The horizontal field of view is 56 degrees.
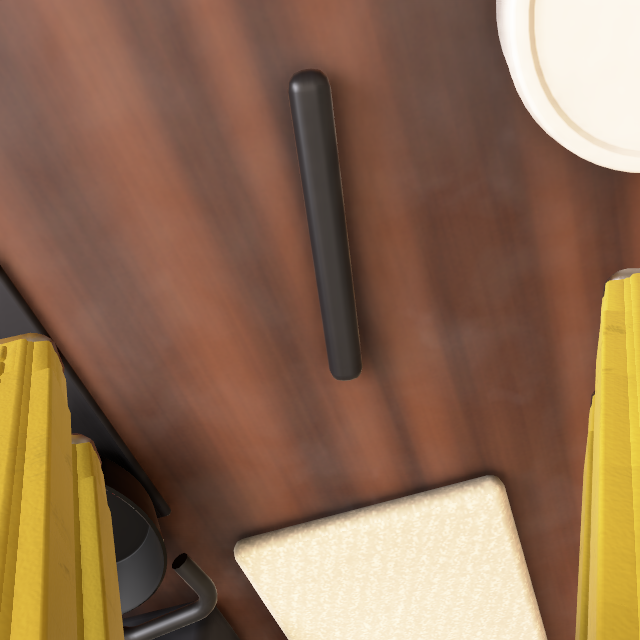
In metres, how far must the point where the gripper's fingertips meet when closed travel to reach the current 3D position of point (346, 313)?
0.10

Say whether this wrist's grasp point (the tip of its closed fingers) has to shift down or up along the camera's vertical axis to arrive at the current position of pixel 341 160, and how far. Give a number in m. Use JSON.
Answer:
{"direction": "up", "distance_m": 0.075}

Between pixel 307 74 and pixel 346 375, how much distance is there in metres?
0.12

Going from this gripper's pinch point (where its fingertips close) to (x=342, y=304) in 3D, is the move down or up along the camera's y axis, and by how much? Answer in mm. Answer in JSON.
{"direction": "up", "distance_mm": 21}

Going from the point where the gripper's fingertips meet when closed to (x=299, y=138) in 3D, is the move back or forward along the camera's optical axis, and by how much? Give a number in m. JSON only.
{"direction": "forward", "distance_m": 0.064}

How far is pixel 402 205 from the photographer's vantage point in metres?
0.24

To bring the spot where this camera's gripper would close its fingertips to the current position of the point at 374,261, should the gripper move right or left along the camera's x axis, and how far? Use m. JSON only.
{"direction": "right", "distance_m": 0.020}

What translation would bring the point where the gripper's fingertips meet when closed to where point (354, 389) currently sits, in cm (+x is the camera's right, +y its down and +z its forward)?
(1.4, 1.8, 13.6)

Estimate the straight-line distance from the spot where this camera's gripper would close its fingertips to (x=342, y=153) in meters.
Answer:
0.11

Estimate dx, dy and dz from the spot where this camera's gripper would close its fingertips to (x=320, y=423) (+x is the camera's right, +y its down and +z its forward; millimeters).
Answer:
(-2, 36, 146)

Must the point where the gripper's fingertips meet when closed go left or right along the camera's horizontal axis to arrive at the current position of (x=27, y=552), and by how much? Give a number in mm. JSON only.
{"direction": "left", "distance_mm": 42}

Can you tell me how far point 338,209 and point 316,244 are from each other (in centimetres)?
1.6

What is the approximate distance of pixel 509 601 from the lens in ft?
1.13

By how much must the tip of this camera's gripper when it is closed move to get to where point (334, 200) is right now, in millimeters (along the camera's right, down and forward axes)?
(3, -58, 75)

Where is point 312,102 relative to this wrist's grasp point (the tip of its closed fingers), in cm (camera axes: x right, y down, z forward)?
(-0.5, -8.8, 5.7)

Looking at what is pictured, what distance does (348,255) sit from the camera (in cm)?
23.6

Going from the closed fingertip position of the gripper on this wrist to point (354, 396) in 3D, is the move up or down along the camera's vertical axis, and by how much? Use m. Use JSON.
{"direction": "down", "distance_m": 0.022}

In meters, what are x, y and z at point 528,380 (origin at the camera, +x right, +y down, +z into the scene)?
(0.098, 0.028, 0.281)

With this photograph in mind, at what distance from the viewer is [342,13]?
0.20m
